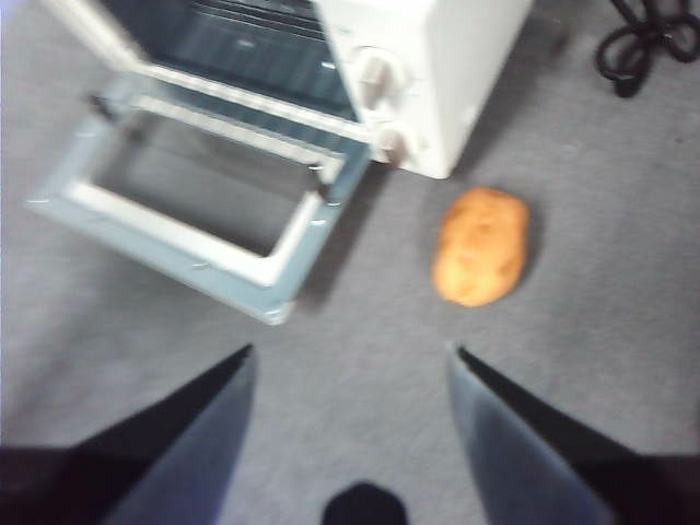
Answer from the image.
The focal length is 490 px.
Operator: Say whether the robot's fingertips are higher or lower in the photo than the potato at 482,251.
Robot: The robot's fingertips are lower in the photo.
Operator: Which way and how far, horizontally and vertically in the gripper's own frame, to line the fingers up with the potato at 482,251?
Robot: Move the gripper 8.5 cm to the right and 4.3 cm down.
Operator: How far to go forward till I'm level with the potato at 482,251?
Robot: The potato at 482,251 is 20.0 cm ahead.
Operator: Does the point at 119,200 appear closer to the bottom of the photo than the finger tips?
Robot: No.
